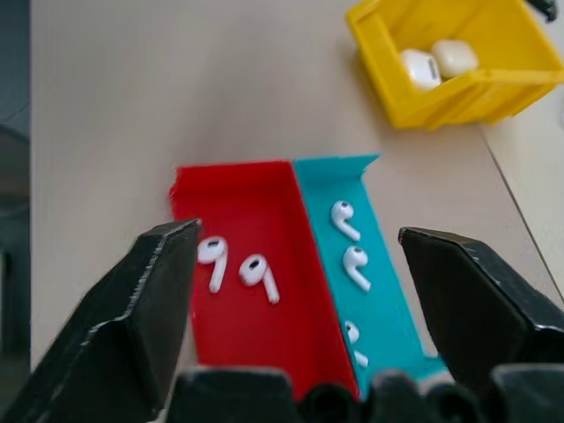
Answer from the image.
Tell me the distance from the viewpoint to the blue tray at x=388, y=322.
It's roughly 238 mm from the lens.
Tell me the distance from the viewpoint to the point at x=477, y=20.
It's roughly 364 mm from the lens.
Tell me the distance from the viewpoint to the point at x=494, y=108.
It's roughly 332 mm from the lens.
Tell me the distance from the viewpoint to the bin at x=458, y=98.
It's roughly 277 mm from the lens.
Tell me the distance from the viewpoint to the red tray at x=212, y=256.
It's roughly 205 mm from the lens.
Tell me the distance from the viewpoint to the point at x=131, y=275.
It's roughly 66 mm from the lens.
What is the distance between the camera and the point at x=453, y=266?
Somewhere near 75 mm.
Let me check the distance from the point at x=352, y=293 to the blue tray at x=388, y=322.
My estimate is 32 mm.
